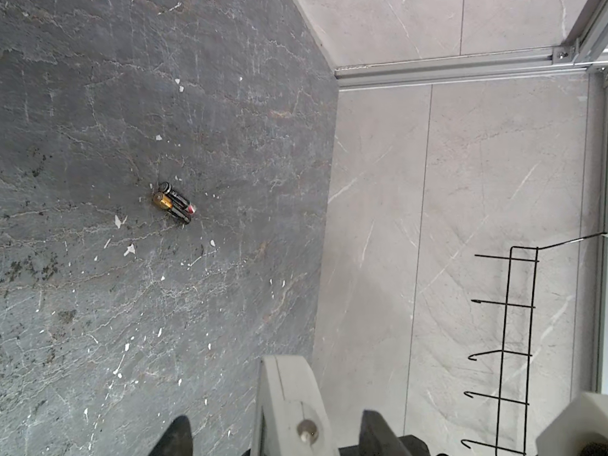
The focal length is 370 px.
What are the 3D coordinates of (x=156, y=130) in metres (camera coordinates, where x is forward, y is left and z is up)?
(0.297, 0.123, 0.076)

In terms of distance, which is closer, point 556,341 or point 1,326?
point 1,326

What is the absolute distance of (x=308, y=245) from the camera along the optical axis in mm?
663

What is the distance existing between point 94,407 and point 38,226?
13.3 cm

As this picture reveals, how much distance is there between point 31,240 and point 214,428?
0.298 m

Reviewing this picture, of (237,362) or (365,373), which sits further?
(365,373)

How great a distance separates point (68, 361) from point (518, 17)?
72.8 cm

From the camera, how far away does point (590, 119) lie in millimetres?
673

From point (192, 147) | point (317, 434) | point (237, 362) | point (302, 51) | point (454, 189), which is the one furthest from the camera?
point (454, 189)

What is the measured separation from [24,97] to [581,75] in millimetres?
824

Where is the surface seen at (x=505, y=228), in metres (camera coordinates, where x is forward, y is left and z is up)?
(0.701, -0.363, 0.000)

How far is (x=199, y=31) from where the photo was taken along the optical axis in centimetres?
34.1

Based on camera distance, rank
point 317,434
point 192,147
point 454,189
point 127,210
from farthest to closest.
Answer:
1. point 454,189
2. point 192,147
3. point 127,210
4. point 317,434

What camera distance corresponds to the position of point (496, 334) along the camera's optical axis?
2.254 ft

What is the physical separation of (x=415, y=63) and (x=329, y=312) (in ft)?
1.653

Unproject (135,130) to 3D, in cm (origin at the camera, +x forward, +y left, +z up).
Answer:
(27.7, 13.2, 7.1)

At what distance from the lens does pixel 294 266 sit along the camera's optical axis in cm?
60.7

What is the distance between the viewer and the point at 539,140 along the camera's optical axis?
0.695 meters

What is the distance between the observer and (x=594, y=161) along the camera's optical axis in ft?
2.182

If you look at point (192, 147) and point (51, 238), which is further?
point (192, 147)

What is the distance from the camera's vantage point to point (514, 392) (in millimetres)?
668

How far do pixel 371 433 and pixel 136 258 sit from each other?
0.253 metres

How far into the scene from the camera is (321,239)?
2.416 ft
